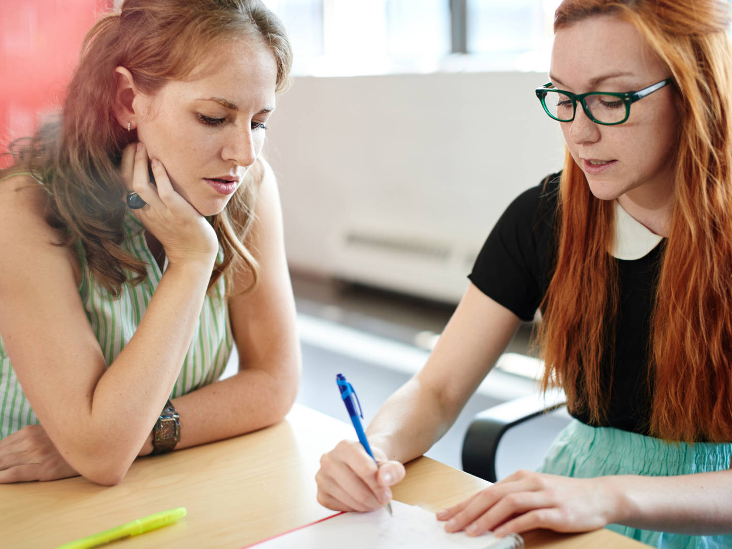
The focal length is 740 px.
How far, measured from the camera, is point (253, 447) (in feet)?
3.58

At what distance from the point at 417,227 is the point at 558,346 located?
2653mm

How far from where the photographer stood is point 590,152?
1.06 m

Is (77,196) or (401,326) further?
(401,326)

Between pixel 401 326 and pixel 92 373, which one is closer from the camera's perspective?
pixel 92 373

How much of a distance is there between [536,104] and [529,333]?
1.07 meters

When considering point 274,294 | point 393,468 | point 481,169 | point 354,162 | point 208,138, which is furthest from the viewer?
point 354,162

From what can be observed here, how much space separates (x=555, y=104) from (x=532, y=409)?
0.51m

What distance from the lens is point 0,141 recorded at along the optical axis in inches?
36.2

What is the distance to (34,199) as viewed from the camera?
3.47ft

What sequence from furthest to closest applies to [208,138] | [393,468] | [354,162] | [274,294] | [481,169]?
[354,162]
[481,169]
[274,294]
[208,138]
[393,468]

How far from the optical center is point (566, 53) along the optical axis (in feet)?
3.40

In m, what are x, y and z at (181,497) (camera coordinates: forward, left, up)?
(0.92, 0.23, -0.28)

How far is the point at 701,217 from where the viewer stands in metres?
1.08

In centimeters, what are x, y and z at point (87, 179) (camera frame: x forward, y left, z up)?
(109, 41, 14)

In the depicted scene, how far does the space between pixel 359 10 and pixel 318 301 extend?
5.67 feet

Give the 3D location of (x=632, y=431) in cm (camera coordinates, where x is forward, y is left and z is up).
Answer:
(125, -45, -26)

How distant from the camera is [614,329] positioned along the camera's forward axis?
1238mm

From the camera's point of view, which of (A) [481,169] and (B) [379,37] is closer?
(A) [481,169]

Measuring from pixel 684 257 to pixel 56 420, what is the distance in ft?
2.99

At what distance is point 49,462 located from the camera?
0.98 meters

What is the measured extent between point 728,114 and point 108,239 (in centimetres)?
91

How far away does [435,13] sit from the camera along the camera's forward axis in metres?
3.93
